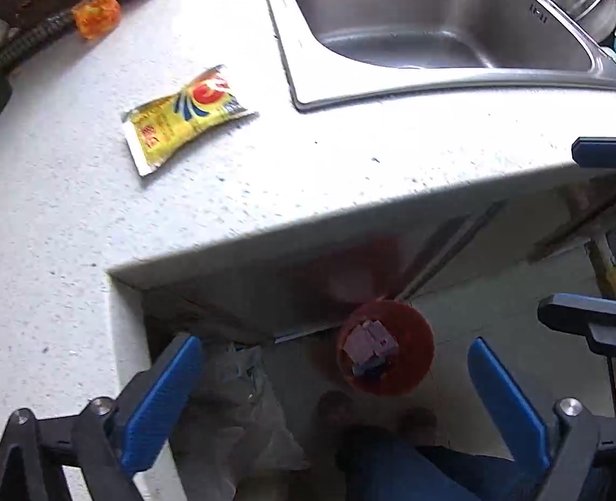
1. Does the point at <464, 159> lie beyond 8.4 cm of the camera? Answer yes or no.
yes
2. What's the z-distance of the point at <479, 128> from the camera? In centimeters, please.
19.4 cm
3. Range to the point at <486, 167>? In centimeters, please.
18.4 cm
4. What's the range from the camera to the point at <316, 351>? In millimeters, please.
878 mm
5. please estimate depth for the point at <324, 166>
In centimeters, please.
19.4 cm
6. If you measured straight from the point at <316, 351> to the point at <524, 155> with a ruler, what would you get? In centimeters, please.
78.4 cm
